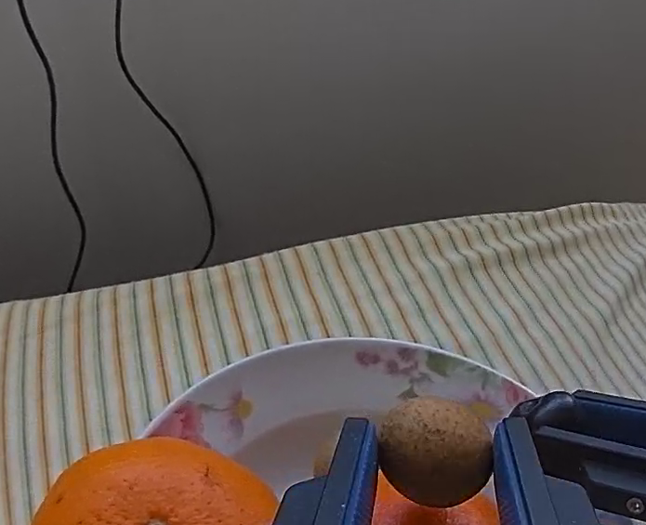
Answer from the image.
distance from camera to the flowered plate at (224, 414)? The depth is 7.8 inches.
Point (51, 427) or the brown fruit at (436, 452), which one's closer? That's the brown fruit at (436, 452).
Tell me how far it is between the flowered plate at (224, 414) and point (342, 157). I get 12.4 inches.
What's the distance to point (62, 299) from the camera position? It's roughly 10.5 inches from the lens.
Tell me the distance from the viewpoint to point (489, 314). 10.9 inches from the camera.
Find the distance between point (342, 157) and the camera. I'd say 18.6 inches.
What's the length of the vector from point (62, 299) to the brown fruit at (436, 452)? That's roughly 8.7 inches.
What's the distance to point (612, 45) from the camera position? Somewhere near 18.1 inches.
